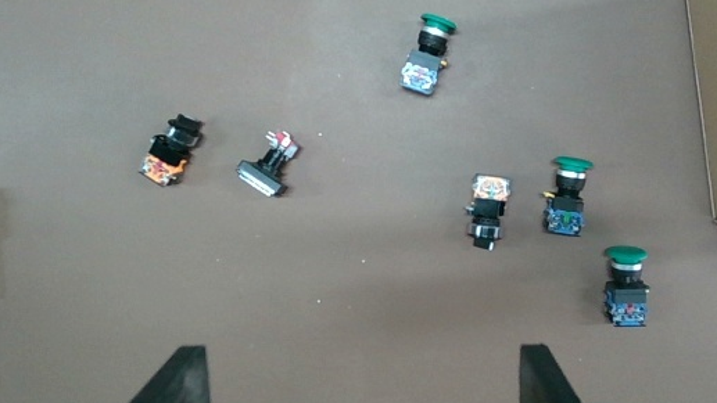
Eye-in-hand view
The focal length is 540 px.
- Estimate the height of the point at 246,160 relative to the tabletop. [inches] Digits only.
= 0.8
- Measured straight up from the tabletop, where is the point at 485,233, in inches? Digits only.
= 0.9
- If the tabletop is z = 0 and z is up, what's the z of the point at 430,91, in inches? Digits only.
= 0.8
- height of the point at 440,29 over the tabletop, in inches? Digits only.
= 1.1
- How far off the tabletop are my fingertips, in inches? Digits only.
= 16.4
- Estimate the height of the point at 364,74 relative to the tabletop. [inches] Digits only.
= 0.0
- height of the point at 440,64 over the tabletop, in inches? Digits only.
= 1.0
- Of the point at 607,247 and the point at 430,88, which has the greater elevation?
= point at 430,88
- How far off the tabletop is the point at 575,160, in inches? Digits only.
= 0.8
